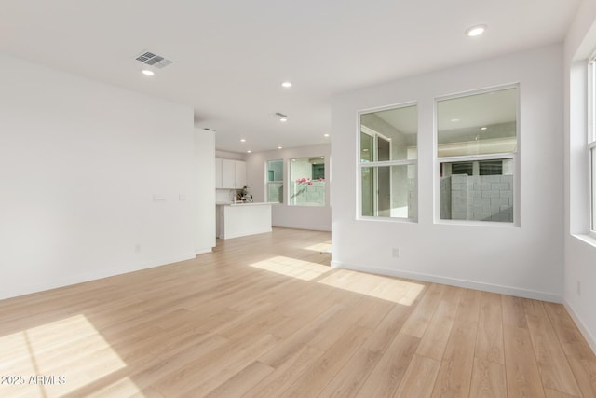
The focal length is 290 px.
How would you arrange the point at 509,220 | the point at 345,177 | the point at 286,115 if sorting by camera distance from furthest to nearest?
the point at 286,115
the point at 345,177
the point at 509,220

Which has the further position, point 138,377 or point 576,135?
point 576,135

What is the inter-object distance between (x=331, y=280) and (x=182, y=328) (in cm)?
198

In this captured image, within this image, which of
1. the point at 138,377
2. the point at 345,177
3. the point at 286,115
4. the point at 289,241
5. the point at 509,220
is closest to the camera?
the point at 138,377

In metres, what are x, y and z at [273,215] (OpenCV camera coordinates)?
(-0.88, 0.59, 10.15)

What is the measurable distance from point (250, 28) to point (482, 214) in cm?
329

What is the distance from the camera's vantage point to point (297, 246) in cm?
628

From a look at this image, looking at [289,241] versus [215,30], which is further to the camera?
[289,241]

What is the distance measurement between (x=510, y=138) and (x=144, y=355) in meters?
4.12

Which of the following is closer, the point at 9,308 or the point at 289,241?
the point at 9,308

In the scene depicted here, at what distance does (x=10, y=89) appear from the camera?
127 inches

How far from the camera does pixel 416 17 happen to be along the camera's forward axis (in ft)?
8.26

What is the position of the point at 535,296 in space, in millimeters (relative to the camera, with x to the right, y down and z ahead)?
(2529, 1043, 3053)

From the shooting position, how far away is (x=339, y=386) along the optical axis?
1.72 meters

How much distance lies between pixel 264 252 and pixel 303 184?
4358 millimetres

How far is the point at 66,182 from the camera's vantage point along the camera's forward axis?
11.9 feet

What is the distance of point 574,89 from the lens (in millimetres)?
2633

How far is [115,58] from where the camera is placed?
3.25 meters

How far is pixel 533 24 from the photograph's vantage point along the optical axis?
2.62 meters

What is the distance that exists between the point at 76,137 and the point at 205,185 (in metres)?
2.41

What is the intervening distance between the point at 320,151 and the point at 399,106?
5.20m

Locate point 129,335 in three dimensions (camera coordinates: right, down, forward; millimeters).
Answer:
(-1377, 1114, 2344)

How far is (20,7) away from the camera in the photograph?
2.38 m
